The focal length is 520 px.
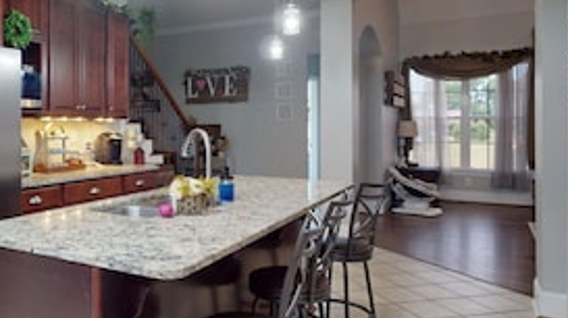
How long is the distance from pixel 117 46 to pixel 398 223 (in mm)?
4605

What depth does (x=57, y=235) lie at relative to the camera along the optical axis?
1644 millimetres

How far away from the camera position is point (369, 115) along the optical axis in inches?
310

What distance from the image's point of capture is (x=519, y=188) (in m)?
9.50

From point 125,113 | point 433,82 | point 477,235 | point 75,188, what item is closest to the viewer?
point 75,188

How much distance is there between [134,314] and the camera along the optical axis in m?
1.73

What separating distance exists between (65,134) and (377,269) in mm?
3074

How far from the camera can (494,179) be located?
9.64 metres

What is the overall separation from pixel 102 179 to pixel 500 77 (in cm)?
737

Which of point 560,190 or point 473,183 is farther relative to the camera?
point 473,183

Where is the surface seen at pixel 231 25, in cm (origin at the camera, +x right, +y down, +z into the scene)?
(-86, -208, 804)

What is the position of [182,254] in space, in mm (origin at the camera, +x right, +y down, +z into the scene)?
(-305, 273, 1502)

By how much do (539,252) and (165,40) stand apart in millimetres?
6280

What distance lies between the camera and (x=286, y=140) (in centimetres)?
795

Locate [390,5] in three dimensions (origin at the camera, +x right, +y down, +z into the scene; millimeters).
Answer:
(1493, -2365, 8395)

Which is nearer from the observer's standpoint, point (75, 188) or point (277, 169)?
point (75, 188)

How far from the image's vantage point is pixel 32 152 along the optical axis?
3971mm

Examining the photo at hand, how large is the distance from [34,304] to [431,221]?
6748mm

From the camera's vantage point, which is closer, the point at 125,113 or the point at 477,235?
the point at 125,113

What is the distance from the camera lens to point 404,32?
977cm

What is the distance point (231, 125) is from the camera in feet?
26.9

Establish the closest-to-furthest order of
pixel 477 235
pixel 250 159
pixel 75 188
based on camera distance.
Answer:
pixel 75 188
pixel 477 235
pixel 250 159

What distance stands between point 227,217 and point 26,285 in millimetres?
841
